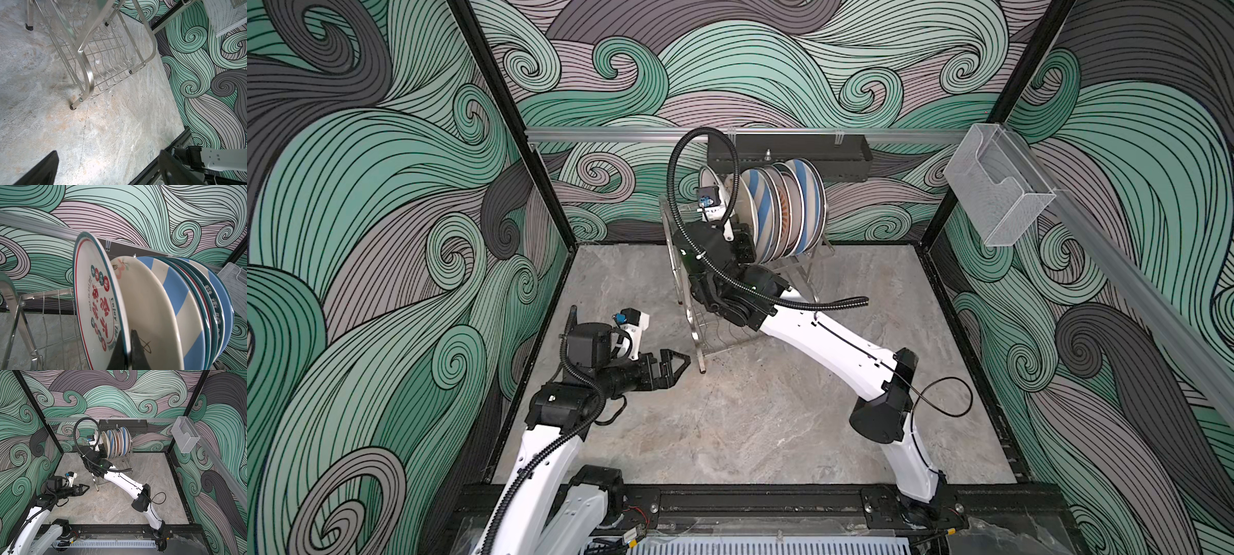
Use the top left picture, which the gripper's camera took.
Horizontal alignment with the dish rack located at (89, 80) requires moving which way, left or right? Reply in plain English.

Should be left.

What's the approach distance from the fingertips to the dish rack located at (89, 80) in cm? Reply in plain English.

Close to 10.5 centimetres.

